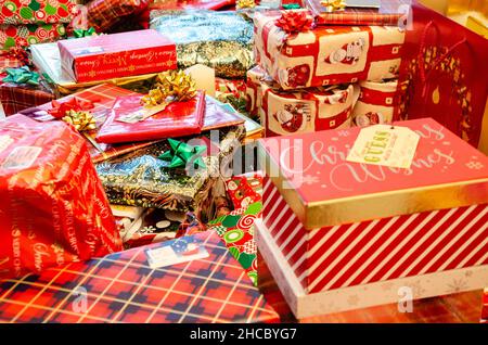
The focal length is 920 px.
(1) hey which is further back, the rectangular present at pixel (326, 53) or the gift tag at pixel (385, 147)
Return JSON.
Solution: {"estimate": "rectangular present"}
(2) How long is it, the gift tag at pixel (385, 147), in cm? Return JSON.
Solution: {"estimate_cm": 9}
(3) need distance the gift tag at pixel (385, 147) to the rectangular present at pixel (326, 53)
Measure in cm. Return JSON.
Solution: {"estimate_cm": 58}
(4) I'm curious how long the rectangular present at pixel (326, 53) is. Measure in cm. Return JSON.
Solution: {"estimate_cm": 29}
